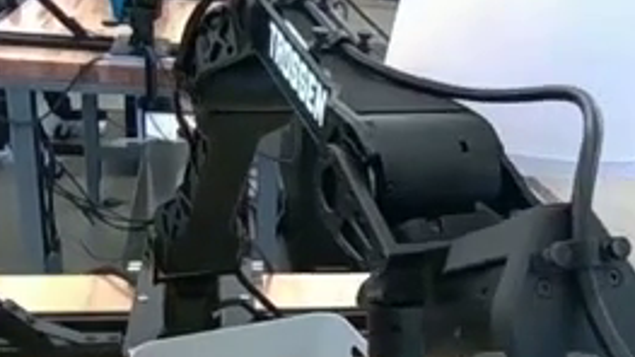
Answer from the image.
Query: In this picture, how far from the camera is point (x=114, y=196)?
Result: 312.4 cm
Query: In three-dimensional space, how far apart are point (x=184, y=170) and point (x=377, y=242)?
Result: 42.7 cm
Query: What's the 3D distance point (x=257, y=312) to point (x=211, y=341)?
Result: 12.8 cm
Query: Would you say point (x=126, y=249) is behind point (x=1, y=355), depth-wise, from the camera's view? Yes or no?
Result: Yes
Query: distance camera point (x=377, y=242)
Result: 32.0 cm
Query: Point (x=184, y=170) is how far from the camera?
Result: 72.2 cm
